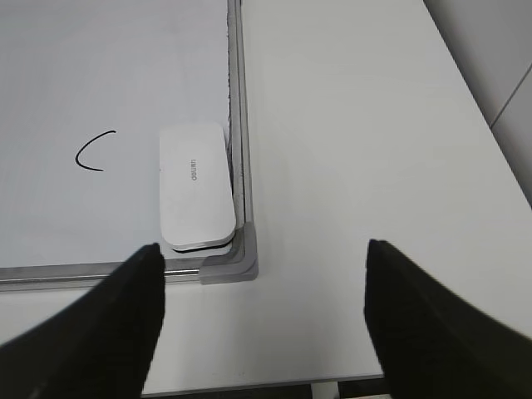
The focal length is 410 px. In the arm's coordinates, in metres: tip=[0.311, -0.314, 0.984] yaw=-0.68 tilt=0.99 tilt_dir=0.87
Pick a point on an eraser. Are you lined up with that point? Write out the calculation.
Eraser: pixel (195, 187)
Where the gripper would land if lowered vertically: (251, 374)
Gap right in the image ≈ -0.049 m
Gap up in the image ≈ 0.147 m
Image right, in the arm's axes = (cos(yaw), sin(yaw)) = (cos(-0.68), sin(-0.68)) = (0.778, -0.629)
Image up, in the arm's axes = (-sin(yaw), cos(yaw)) = (0.629, 0.778)
Move = gap right · image right + gap up · image up = -0.049 · (0.778, -0.629) + 0.147 · (0.629, 0.778) = (0.054, 0.145) m
New position = tip + move = (0.311, -0.314) + (0.054, 0.145) = (0.365, -0.169) m
Length of the move = √(0.054² + 0.145²) = 0.155 m
Lined up (within 0.02 m)? 0.155 ≥ 0.02, so no
